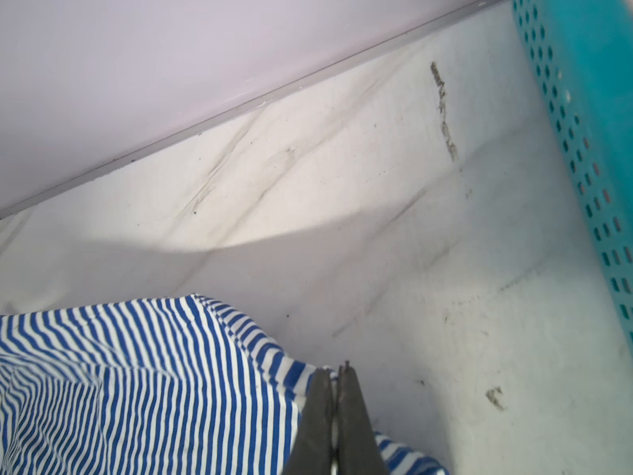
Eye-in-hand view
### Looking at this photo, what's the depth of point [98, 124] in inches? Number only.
11.8

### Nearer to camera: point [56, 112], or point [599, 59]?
point [599, 59]

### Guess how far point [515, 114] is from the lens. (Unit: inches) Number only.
6.1

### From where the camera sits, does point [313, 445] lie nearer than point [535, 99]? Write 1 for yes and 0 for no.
1

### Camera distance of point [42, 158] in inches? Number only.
13.8

